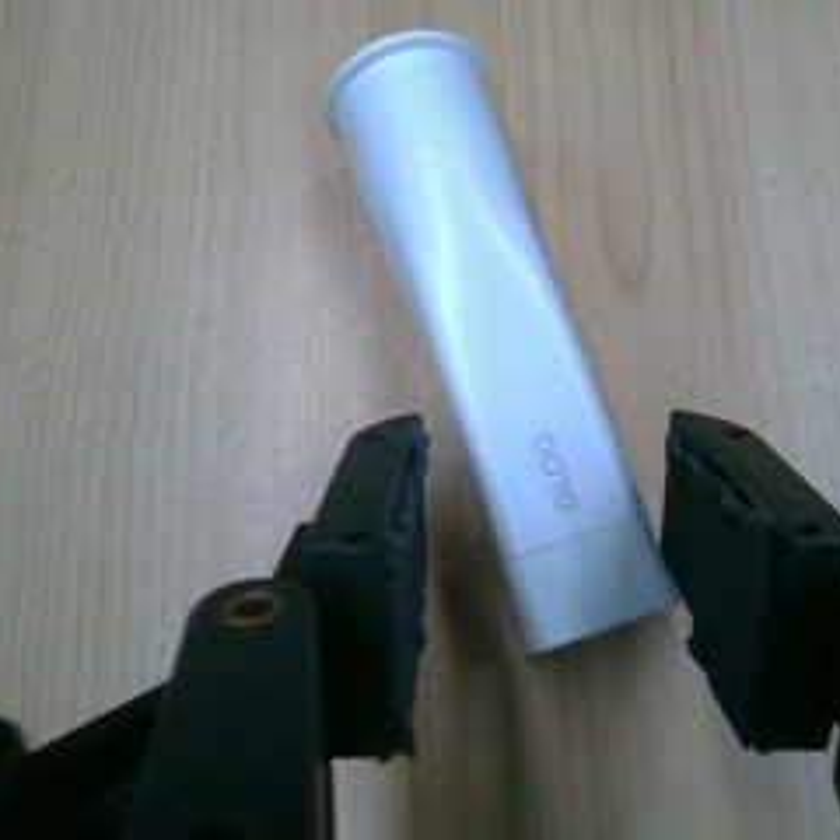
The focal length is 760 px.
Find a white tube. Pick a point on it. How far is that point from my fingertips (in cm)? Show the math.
Where the fingertips would meet: pixel (541, 464), depth ≈ 11.2 cm
White tube: pixel (414, 127), depth ≈ 10.9 cm
Ahead = object depth - fingertip depth = 10.9 - 11.2 = -0.3 cm
Right of the fingertips ≈ -1.8 cm
Down from the fingertips ≈ -4.8 cm
Straight-line distance = √(ahead² + right² + down²) = √((-0.3)² + (-1.8)² + (-4.8)²) = 5.1 cm
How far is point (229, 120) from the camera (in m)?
0.14
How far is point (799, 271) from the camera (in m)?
0.13
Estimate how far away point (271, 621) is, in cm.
6.5
